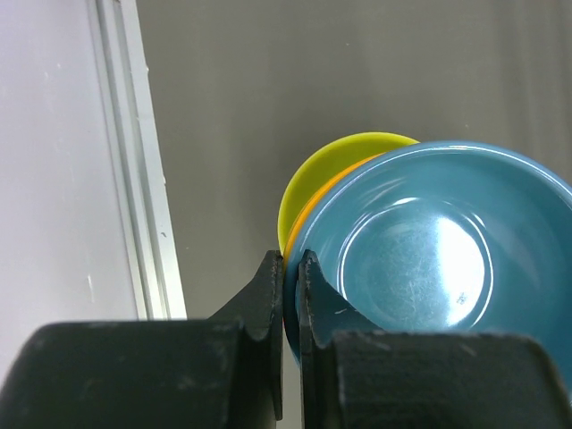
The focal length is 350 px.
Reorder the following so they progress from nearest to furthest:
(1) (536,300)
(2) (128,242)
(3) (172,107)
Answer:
1. (1) (536,300)
2. (3) (172,107)
3. (2) (128,242)

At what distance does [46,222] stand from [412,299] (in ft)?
0.916

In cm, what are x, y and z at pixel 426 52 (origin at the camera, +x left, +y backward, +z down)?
(-9.5, -24.2, -11.4)

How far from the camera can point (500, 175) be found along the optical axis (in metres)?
0.140

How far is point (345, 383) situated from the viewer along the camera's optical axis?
1.22 inches

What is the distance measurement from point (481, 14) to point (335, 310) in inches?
9.75

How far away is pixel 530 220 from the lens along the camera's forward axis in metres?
0.145

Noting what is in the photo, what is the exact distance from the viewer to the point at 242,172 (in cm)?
27.7

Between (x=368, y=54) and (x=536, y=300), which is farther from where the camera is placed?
(x=368, y=54)

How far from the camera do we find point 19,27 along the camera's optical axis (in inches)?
10.79

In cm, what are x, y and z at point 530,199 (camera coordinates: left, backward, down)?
(-9.8, -14.1, -0.6)

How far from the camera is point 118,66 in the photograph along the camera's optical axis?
322 millimetres

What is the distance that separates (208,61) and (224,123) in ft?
0.171

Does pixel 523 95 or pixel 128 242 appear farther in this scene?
pixel 128 242

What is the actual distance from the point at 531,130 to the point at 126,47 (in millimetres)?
335

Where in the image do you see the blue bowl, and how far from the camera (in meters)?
(438, 259), 0.161 meters

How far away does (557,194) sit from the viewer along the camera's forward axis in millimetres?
133

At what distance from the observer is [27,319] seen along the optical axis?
0.253 m
